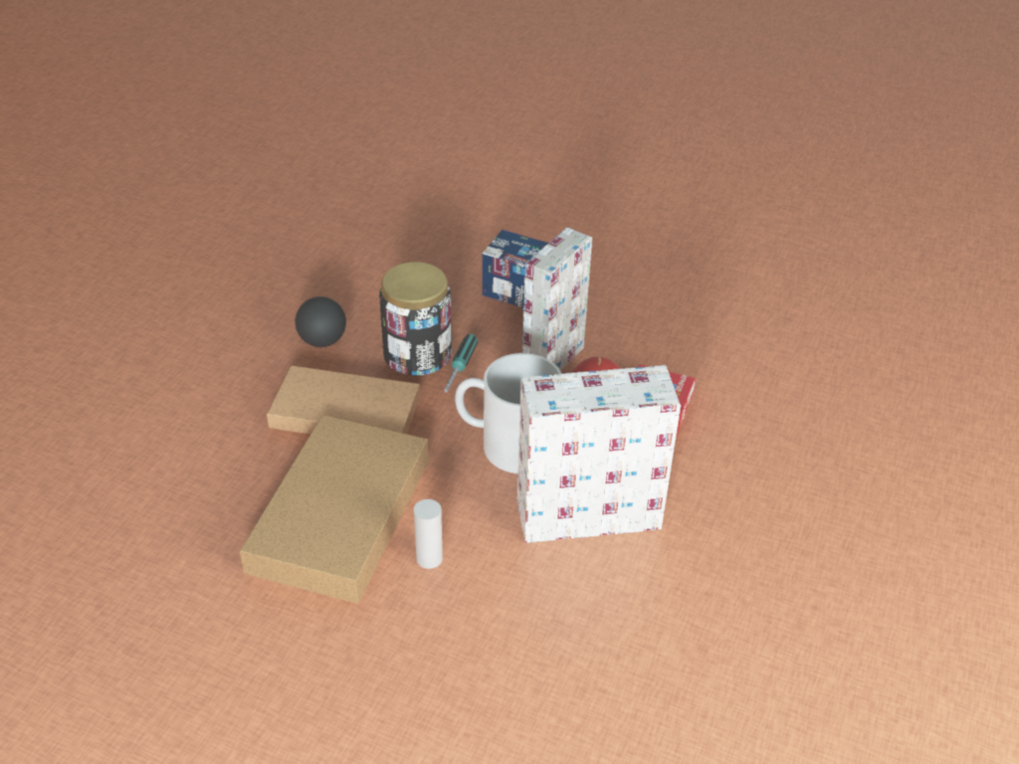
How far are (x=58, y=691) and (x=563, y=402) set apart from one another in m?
0.581

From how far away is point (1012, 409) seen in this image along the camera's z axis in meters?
1.523

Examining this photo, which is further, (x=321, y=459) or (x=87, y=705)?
(x=321, y=459)

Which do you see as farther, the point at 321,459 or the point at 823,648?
the point at 321,459

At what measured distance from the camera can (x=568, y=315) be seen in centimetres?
151.1

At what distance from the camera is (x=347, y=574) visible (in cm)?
126.0

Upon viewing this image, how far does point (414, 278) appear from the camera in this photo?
1500 mm

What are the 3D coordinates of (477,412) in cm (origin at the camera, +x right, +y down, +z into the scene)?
(-4.0, 3.8, 150.2)

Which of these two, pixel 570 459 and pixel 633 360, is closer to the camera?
pixel 570 459

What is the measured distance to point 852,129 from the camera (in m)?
2.027

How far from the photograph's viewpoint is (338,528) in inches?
51.41

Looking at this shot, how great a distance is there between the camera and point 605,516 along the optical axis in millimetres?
1336

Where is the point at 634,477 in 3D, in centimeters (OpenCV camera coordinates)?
(13.5, 10.4, 129.9)

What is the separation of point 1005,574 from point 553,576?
49.8 centimetres

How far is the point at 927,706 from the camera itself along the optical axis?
1.200 meters

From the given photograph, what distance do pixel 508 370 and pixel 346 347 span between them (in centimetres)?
26.8

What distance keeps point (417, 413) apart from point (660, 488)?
34.2cm
